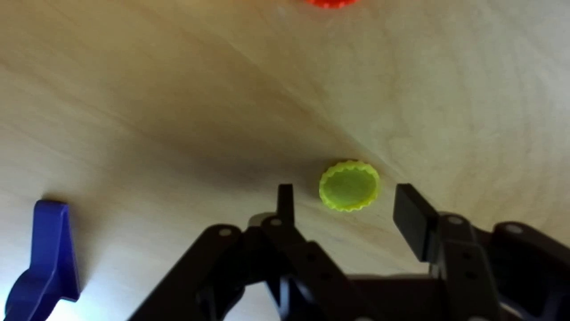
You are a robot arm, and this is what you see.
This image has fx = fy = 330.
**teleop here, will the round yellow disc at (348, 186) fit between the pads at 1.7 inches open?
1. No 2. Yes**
2.

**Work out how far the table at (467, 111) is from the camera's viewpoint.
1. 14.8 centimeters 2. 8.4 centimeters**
1.

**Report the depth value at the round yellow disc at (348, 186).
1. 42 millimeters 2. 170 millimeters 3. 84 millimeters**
2.

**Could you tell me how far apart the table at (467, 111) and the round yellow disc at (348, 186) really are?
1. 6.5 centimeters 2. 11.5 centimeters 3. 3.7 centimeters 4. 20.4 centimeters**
1.

